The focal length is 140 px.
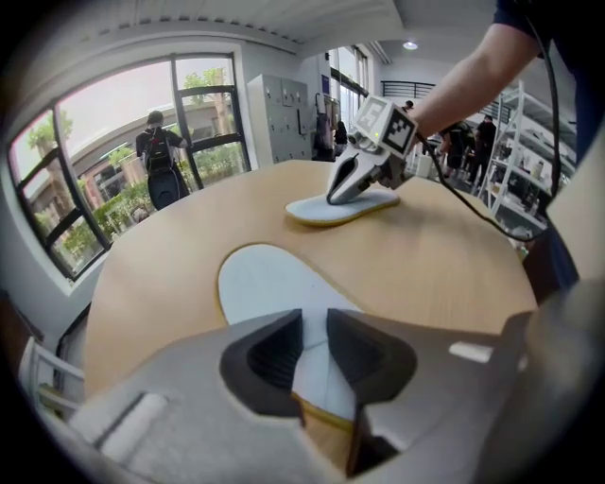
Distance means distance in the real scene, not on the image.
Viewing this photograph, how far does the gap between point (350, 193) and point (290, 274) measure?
0.576 feet

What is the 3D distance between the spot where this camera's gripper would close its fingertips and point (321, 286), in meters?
0.019

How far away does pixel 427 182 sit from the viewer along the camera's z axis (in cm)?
40.0

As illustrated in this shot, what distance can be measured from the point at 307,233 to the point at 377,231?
10.6 cm

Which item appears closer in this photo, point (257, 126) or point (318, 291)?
point (318, 291)

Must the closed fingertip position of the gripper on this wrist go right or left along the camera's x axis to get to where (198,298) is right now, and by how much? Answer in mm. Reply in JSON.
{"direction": "left", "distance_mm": 134}

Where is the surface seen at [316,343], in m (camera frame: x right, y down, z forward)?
(0.006, 0.083, 0.099)

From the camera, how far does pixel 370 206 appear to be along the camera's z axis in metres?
0.249

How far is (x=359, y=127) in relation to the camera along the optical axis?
0.627 feet

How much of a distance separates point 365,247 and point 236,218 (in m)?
0.246

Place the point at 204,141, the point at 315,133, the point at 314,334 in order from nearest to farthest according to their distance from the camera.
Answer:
1. the point at 314,334
2. the point at 204,141
3. the point at 315,133

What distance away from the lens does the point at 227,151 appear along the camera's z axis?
1882mm

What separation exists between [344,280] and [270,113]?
2247 mm

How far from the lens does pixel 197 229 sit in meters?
0.259

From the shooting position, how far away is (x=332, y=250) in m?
0.180

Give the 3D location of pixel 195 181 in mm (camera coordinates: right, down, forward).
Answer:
(-1637, -834, 1660)

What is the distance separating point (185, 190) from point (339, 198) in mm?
1850

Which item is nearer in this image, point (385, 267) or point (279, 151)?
point (385, 267)

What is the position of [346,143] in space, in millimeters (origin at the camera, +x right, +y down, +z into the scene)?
(965, -2445, 3143)

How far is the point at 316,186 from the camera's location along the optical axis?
38.3 centimetres

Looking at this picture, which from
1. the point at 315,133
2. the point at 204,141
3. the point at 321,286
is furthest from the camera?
the point at 315,133

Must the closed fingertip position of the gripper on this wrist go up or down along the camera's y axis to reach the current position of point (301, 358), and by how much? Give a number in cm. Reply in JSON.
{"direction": "down", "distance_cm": 4.2}

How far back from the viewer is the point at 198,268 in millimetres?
168

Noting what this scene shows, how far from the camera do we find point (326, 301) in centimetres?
11.8

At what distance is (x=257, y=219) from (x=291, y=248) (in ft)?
0.371

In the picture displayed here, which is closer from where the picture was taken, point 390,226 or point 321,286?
point 321,286

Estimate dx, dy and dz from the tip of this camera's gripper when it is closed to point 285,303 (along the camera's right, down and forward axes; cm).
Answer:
(-2.8, 0.4, 0.8)
